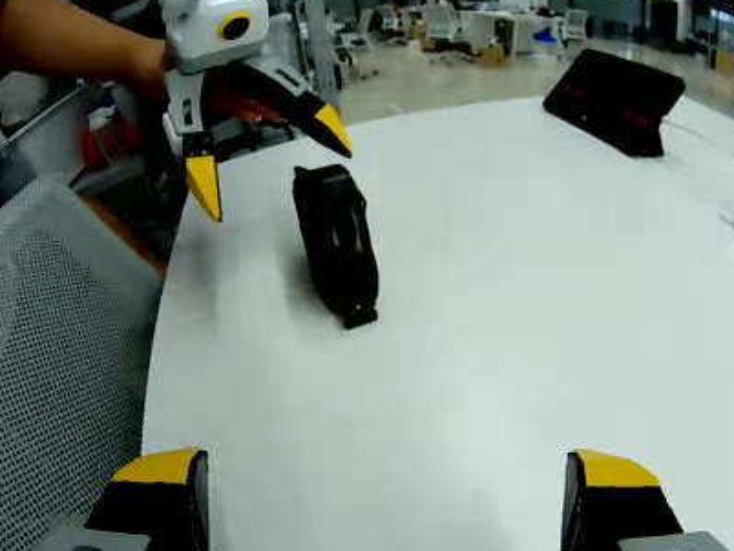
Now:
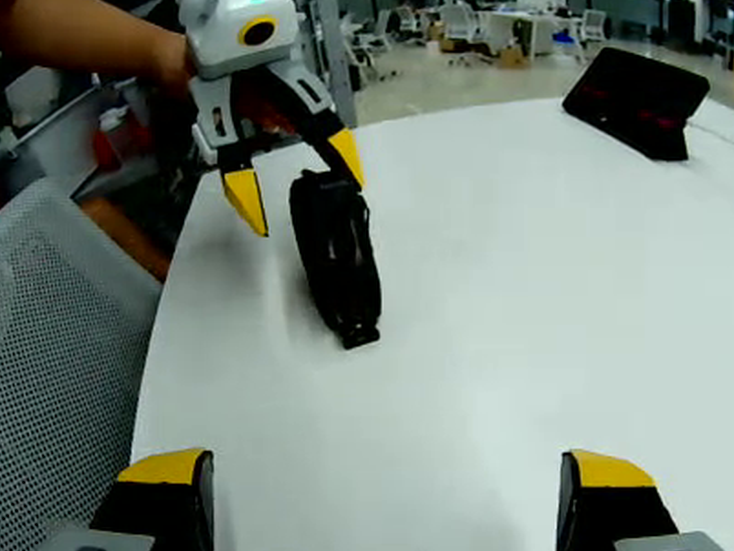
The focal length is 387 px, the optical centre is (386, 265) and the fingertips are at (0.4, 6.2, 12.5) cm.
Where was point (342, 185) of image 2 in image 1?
[341, 178]
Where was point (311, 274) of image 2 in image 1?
[313, 263]
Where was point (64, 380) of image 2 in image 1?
[72, 373]
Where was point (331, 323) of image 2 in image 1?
[332, 306]
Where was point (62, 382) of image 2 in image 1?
[71, 375]
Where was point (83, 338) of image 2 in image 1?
[88, 332]
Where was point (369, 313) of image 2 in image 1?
[368, 297]
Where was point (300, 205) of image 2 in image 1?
[304, 198]
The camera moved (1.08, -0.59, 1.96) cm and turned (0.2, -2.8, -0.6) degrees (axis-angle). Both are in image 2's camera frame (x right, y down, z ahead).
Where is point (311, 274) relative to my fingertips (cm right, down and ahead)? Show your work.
Same point in image 1: (313, 263)
Lens distortion: small
Without the rotation = (313, 263) rotated by (-0.2, 2.8, 0.6) degrees = (332, 264)
Shift in x = 332 - 311 = 21 px
Pixels from centre = 332 - 386 = -54 px
Depth = (focal length * move right - pixels from centre * move ahead) / shift = (387 * 1.08 - (-54) * 1.96) / 21 = (417.96 - (-105.84)) / 21 = 523.8 / 21 = 24.9 cm
Right of the camera = (x - centre x) * depth / focal length = (311 - 386) * 24.9 / 387 = -4.8 cm
Down from the camera = (y - centre y) * depth / focal length = (274 - 265) * 24.9 / 387 = 0.6 cm
From the fingertips = (right, down, depth) - fingertips = (-4.8, 0.6, 24.9) - (0.4, 6.2, 12.5) = (-5.2, -5.6, 12.4) cm
Between the fingers? no
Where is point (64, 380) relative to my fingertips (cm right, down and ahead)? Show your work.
Same point in image 1: (72, 373)
Lens distortion: too large to triangulate
Estimated depth ~ 19.6 cm
Right of the camera ~ -22.9 cm
Down from the camera ~ 8.2 cm
From the fingertips = (right, down, depth) - fingertips = (-22.9, 8.2, 19.6) - (0.4, 6.2, 12.5) = (-23.3, 2.0, 7.1) cm
Between the fingers? no
